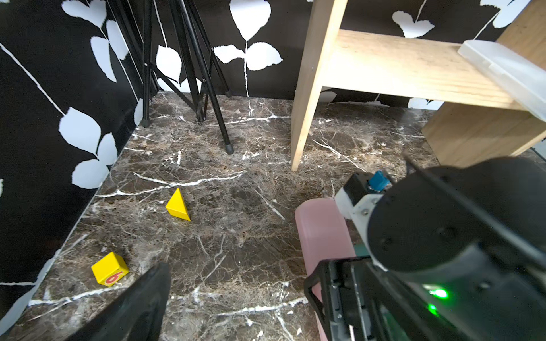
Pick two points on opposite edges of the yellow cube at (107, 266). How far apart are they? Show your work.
Physical span ≈ 4.0 cm
Edge pixels: (101, 258), (118, 281)
Span in the image = √((118 - 101)² + (281 - 258)²) = 29 px
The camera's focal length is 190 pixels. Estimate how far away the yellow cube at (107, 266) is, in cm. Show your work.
Depth = focal length · physical span / span in the image = 190 · 4.0 / 29 = 26.2 cm
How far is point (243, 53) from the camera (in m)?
0.546
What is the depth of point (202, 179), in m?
0.410
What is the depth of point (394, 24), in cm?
49.5
